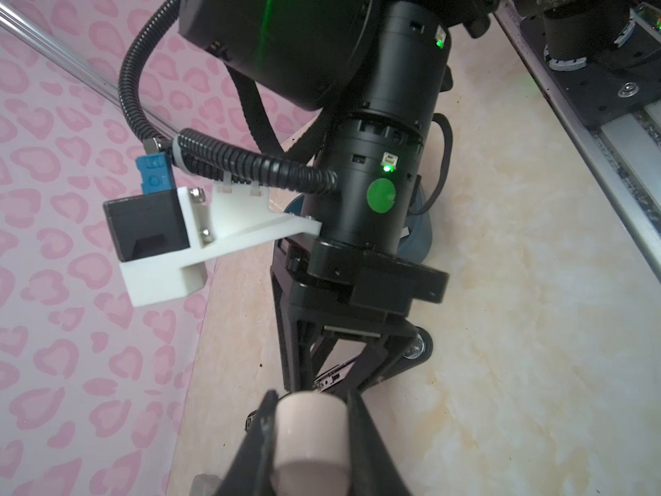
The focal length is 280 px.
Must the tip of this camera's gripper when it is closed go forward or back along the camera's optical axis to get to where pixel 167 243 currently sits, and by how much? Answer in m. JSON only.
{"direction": "forward", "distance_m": 0.018}

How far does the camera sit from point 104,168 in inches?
23.82

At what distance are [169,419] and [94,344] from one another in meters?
0.21

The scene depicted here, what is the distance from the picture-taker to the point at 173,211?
11.2 cm

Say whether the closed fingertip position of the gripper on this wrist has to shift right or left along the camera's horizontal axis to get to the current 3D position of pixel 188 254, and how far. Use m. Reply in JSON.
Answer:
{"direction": "left", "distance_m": 0.053}

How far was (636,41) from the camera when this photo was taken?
0.956 feet

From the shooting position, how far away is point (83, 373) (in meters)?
0.48

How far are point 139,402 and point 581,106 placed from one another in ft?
2.63

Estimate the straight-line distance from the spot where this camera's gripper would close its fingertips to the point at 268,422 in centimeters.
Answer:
2.1

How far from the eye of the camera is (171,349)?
60.7 cm

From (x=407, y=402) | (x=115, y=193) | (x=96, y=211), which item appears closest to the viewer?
(x=407, y=402)

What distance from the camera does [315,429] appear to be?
0.07 m

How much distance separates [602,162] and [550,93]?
0.343 ft

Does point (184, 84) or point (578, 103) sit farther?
point (184, 84)

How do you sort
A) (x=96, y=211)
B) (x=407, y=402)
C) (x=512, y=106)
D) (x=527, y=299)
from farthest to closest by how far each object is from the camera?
1. (x=96, y=211)
2. (x=512, y=106)
3. (x=407, y=402)
4. (x=527, y=299)

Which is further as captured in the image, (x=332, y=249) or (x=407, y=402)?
(x=407, y=402)

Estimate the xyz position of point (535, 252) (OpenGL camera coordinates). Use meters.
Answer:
(0.199, -0.004, -0.286)

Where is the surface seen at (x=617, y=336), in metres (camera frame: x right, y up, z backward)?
(0.221, -0.064, -0.232)

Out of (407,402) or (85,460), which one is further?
(85,460)

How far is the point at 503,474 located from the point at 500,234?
20.5 cm

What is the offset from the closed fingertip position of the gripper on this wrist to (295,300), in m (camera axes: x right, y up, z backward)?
(-0.007, 0.030, -0.020)

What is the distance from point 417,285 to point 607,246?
243 millimetres

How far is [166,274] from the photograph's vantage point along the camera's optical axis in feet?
0.37

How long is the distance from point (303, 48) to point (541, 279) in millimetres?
288

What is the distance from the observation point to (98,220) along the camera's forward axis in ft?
1.86

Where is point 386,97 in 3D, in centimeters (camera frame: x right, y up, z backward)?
(2.4, 6.3, -12.6)

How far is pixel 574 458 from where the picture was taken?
8.67 inches
